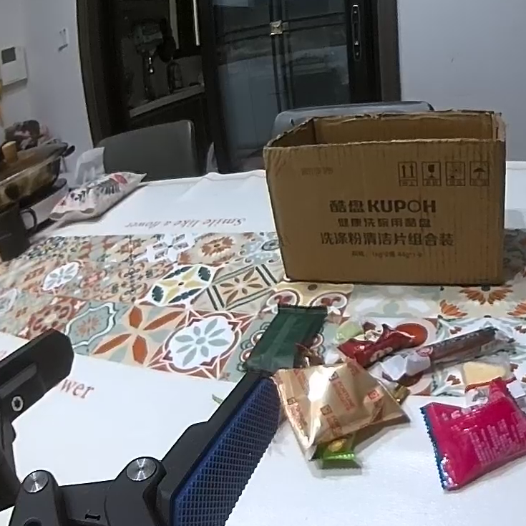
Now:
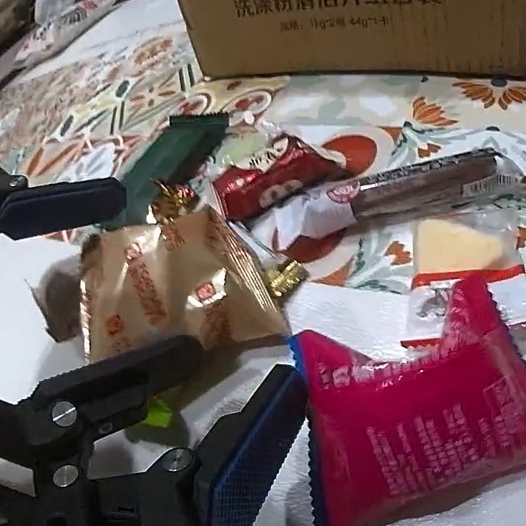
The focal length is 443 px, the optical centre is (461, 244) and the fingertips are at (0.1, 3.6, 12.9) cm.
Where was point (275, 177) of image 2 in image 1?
[379, 345]
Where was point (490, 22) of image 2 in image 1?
[480, 255]
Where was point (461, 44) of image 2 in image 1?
[463, 268]
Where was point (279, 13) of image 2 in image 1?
[351, 245]
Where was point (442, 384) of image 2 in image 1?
[496, 411]
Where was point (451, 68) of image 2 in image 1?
[457, 281]
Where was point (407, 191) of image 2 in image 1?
[455, 350]
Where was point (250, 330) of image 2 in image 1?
[391, 414]
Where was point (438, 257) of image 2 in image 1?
[475, 378]
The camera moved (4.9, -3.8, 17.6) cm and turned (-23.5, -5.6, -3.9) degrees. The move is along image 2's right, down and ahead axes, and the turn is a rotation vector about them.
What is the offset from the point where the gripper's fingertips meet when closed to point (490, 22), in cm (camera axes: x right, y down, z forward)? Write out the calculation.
In image 1: (480, 255)
Lens distortion: too large to triangulate
Estimated depth ≈ 21.5 cm
Right of the camera ≈ 1.6 cm
Down from the camera ≈ -11.9 cm
Offset = (right, down, depth) - fingertips = (1.6, -11.9, 21.5) - (0.1, 3.6, 12.9) = (1.5, -15.5, 8.6) cm
Between the fingers? no
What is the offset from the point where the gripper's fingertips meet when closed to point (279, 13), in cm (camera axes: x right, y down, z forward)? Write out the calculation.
In image 1: (351, 245)
Lens distortion: too large to triangulate
Estimated depth ≈ 22.2 cm
Right of the camera ≈ -10.9 cm
Down from the camera ≈ -13.8 cm
Offset = (right, down, depth) - fingertips = (-10.9, -13.8, 22.2) - (0.1, 3.6, 12.9) = (-11.0, -17.4, 9.3) cm
Between the fingers? no
